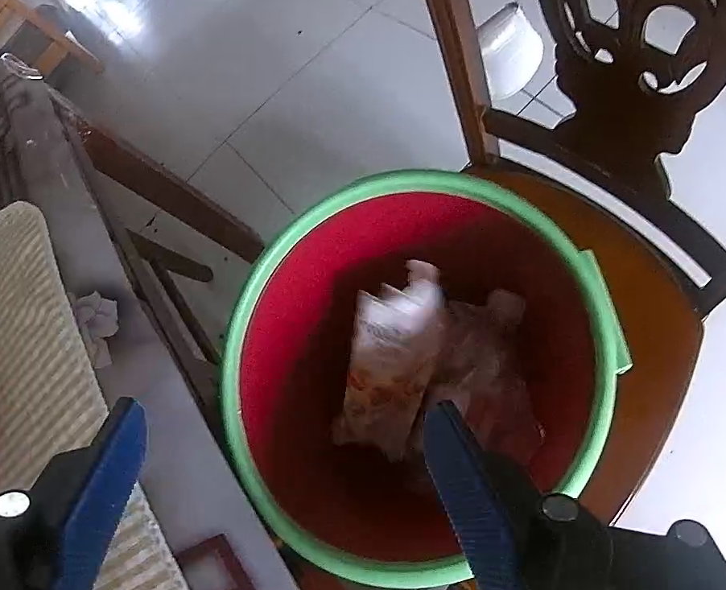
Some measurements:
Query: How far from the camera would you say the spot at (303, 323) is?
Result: Close to 375 mm.
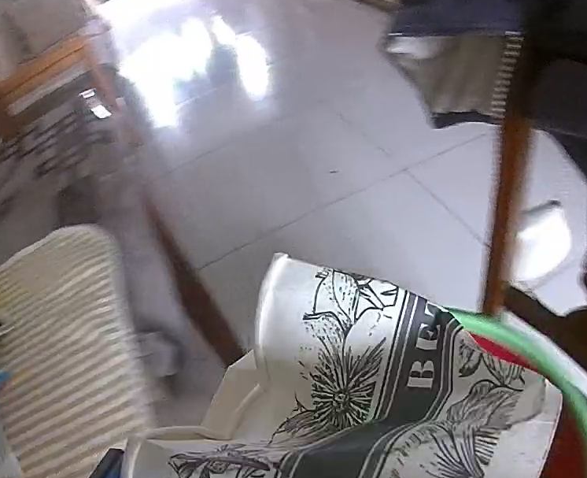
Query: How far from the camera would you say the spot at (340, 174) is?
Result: Close to 1574 mm.
